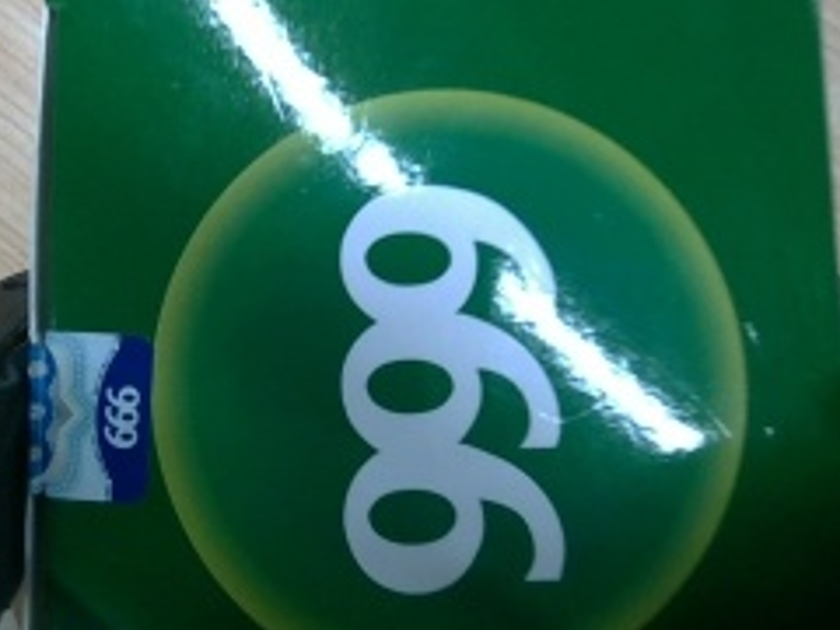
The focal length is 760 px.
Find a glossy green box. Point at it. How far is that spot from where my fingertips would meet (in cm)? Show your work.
Where the fingertips would meet: pixel (412, 288), depth ≈ 11.2 cm
Glossy green box: pixel (439, 190), depth ≈ 7.4 cm
Ahead = object depth - fingertip depth = 7.4 - 11.2 = -3.8 cm
Right of the fingertips ≈ 0.0 cm
Down from the fingertips ≈ -1.2 cm
Straight-line distance = √(ahead² + right² + down²) = √((-3.8)² + 0.0² + (-1.2)²) = 4.0 cm
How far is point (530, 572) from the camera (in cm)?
7.1
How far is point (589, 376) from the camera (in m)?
0.072
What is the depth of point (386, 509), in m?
0.072
